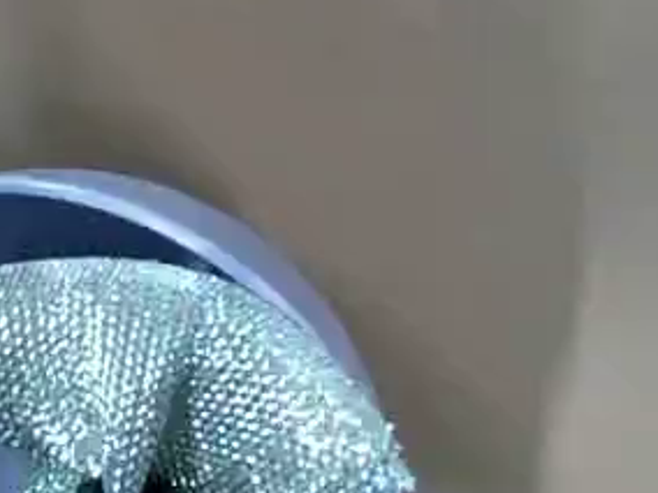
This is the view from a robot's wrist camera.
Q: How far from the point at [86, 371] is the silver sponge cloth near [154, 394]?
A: Straight line: 0.5 inches.
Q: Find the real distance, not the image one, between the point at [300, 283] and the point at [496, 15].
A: Somewhere around 2.9 inches.
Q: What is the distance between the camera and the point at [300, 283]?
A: The camera is 6.9 inches from the point at [300, 283].
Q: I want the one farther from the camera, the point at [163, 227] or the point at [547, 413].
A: The point at [547, 413], I'd say.
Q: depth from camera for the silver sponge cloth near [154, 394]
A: Approximately 5.7 inches.
